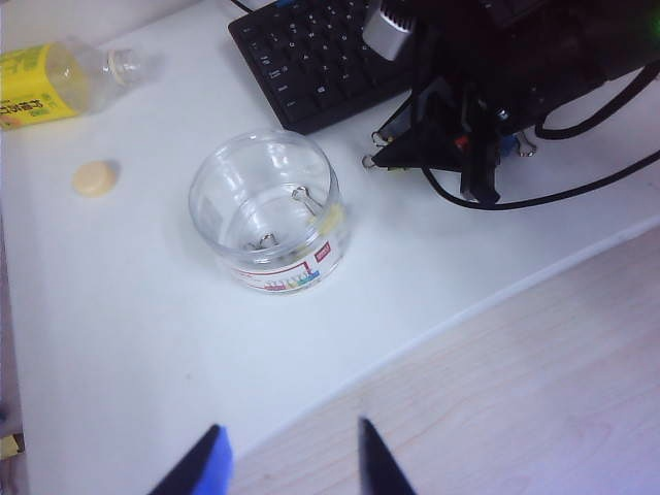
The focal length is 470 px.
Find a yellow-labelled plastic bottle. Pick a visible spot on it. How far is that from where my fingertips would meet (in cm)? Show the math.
Where the fingertips would meet: at (292, 436), depth ≈ 9.5 cm
Yellow-labelled plastic bottle: at (58, 76), depth ≈ 42.5 cm
Forward = object depth - fingertip depth = 42.5 - 9.5 = 33.0 cm
Right of the fingertips ≈ -24.4 cm
Down from the fingertips ≈ -19.3 cm
Straight-line distance = √(forward² + right² + down²) = √(33.0² + (-24.4)² + (-19.3)²) = 45.4 cm
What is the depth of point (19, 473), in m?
0.37
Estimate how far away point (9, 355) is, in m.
0.42
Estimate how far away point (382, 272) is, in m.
0.34
